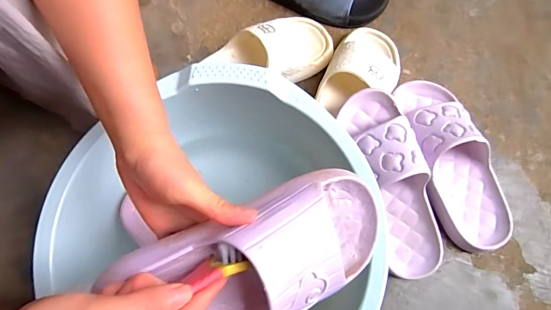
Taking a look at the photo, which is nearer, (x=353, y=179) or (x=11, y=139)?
(x=353, y=179)

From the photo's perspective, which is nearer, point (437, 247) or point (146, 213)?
point (146, 213)

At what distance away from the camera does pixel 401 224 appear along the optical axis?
1.601ft

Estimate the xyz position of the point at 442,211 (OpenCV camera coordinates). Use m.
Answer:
(0.231, 0.078, 0.502)

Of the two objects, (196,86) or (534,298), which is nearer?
(196,86)

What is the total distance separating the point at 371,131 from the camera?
0.454 m

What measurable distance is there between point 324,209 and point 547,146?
443 millimetres

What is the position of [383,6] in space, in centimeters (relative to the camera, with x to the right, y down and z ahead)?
(17.4, -23.9, 58.2)

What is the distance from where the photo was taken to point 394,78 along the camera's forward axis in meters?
0.525

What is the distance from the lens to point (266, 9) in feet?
1.998

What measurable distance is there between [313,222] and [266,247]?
0.046 metres

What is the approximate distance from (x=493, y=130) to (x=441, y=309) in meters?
0.276

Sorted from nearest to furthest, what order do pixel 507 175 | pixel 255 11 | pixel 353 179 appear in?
1. pixel 353 179
2. pixel 507 175
3. pixel 255 11

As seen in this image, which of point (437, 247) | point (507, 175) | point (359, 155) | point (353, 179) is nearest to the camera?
point (353, 179)

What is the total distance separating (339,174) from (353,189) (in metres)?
0.021

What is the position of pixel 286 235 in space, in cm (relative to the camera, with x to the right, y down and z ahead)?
(0.9, 6.1, 27.4)

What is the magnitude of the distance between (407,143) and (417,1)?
1.024 ft

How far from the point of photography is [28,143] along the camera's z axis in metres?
0.559

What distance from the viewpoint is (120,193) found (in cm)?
46.6

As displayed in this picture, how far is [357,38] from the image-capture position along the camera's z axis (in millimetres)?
551

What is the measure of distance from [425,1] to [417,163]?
340 millimetres

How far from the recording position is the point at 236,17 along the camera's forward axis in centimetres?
60.3

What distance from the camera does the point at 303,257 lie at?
0.277m
